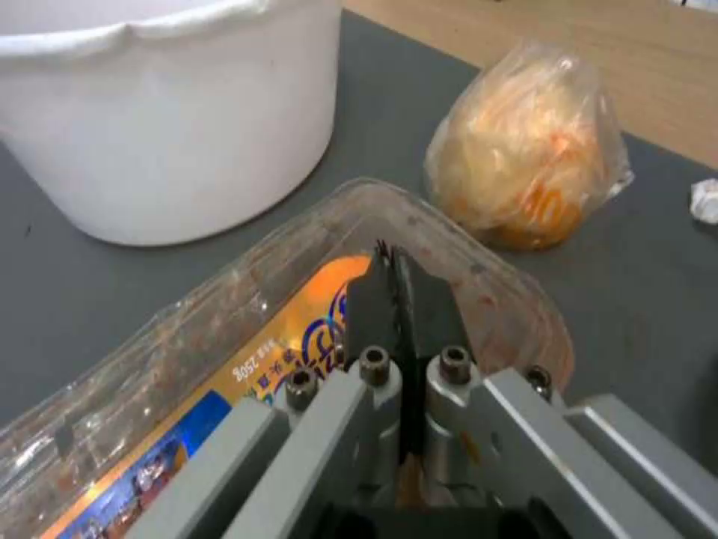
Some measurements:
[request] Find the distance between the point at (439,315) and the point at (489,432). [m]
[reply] 0.035 m.
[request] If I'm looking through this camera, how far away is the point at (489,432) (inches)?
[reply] 3.1 in.
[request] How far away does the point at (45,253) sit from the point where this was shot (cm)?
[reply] 21.1 cm.
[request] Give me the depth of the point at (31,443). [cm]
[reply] 14.8 cm.
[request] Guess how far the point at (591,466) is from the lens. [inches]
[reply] 2.4 in.
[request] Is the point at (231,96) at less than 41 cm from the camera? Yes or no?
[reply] Yes.
